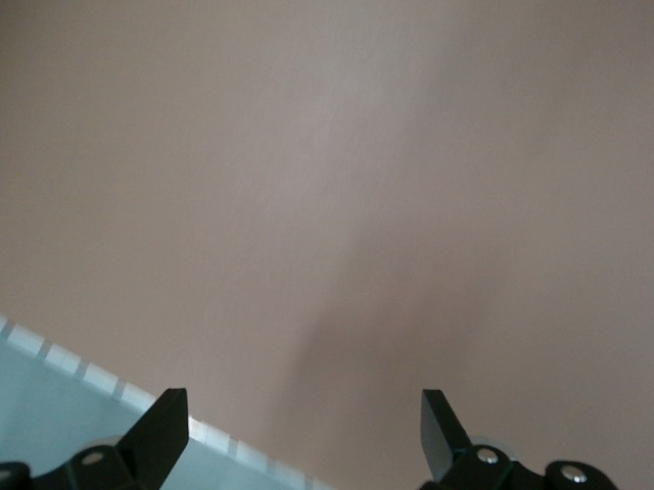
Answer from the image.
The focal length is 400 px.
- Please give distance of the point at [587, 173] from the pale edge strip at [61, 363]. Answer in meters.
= 0.479
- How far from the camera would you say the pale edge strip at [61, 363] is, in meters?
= 0.349
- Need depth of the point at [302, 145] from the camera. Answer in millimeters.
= 330
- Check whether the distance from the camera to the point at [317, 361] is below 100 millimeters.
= no
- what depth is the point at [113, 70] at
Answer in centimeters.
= 33.5
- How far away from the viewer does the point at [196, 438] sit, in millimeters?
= 346
